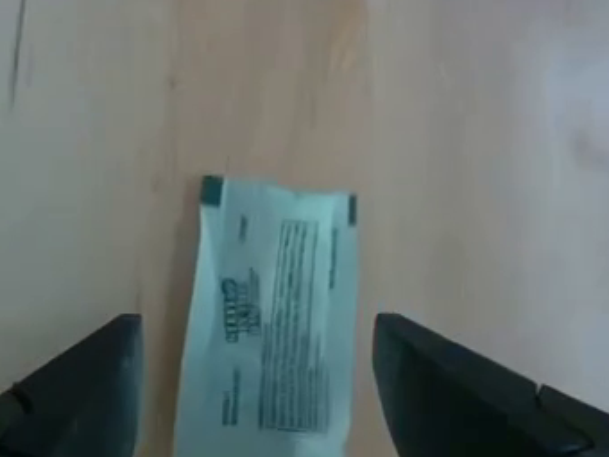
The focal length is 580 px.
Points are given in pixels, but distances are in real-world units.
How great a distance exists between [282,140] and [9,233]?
60 mm

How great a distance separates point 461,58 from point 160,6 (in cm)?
7.2

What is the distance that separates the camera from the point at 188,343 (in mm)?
111

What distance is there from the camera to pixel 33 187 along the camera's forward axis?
0.111m

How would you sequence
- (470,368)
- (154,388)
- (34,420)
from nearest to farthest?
(34,420)
(470,368)
(154,388)

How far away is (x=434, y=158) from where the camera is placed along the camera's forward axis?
0.453ft

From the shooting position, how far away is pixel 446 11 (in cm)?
14.8

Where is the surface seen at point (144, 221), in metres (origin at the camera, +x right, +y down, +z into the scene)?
(-0.033, -0.002, 0.116)

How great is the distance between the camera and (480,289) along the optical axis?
0.439 feet

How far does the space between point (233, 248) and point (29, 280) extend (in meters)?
0.041

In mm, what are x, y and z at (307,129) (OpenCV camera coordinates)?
(0, -22, 131)

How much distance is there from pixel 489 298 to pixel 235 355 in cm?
5.8

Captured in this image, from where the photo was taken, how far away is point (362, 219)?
13.0cm

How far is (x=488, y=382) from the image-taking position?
3.16 inches

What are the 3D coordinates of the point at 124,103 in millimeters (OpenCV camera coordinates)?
(-38, -27, 121)

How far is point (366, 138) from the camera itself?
135mm

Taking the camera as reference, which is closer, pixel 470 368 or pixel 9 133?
pixel 470 368

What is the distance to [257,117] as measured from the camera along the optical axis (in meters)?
0.128

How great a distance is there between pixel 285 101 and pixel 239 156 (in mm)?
17

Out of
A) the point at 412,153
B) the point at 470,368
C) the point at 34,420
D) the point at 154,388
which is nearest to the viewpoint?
the point at 34,420

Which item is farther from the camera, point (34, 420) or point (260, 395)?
point (260, 395)

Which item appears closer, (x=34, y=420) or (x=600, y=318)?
(x=34, y=420)
